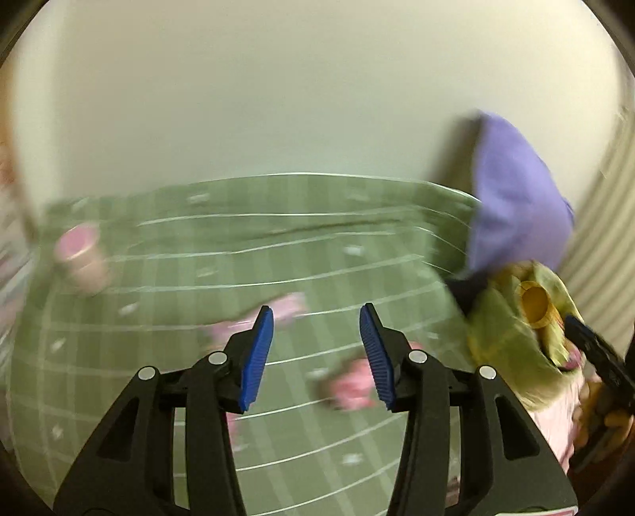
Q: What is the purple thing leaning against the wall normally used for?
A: Resting or leaning on
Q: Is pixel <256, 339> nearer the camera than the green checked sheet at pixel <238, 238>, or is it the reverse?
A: Pixel <256, 339>
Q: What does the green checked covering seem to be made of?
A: Fabric
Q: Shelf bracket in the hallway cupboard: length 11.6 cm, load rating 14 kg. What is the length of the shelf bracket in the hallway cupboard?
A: The shelf bracket is 11.6 cm long.
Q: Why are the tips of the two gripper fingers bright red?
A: The gripper fingertips are blue, not red.
